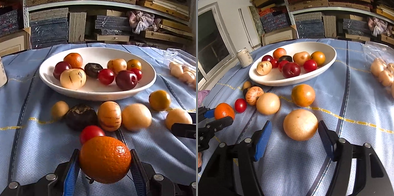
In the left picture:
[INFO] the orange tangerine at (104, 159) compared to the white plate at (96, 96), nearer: the orange tangerine
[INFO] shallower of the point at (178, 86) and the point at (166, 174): the point at (166, 174)
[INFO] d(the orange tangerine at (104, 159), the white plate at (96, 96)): 10.9 centimeters
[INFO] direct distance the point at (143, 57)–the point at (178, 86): 20.8 centimeters
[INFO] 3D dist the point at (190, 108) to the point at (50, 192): 28.5 centimeters
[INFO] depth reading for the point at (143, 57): 46.6 centimeters
